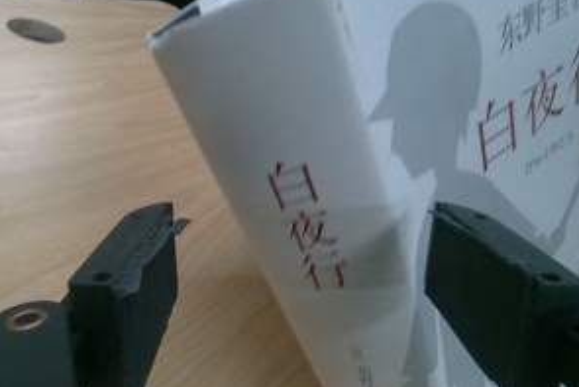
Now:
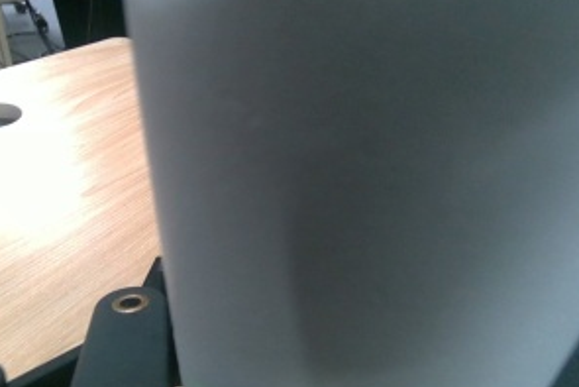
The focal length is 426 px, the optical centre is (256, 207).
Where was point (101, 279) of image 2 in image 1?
[129, 204]
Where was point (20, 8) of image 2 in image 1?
out of view
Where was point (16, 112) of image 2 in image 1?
[59, 36]
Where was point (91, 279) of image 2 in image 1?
[124, 200]
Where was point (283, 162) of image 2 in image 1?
out of view
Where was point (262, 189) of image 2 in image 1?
out of view
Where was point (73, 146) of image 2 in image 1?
[114, 81]
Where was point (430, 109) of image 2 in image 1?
out of view
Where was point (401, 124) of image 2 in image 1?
out of view
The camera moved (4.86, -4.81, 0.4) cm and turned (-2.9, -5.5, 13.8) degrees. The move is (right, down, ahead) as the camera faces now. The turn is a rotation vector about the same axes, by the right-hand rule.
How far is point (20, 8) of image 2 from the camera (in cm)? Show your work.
Match in image 1: out of view, so can't triangulate
Depth by eye ~ 197.9 cm
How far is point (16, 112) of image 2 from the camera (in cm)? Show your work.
Match in image 1: (59, 36)
Lens distortion: small
Without the rotation = (59, 36) rotated by (2.9, 5.5, -13.8) degrees = (67, 65)
Disparity in x = 67 - 16 = 51 px
Pixels from centre = 67 - 256 = -189 px
Depth = (focal length * move right - pixels from centre * move ahead) / disparity = (426 * 4.86 - (-189) * 0.4) / 51 = (2070.36 - (-75.6)) / 51 = 2145.96 / 51 = 42.1 cm
